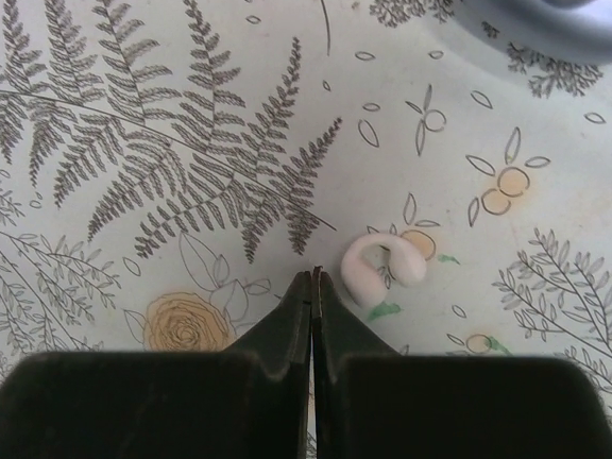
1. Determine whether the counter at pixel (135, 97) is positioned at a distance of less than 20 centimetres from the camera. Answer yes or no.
Yes
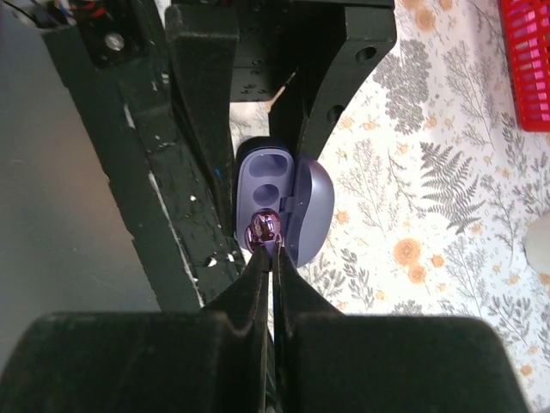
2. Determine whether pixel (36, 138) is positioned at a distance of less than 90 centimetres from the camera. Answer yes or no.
Yes
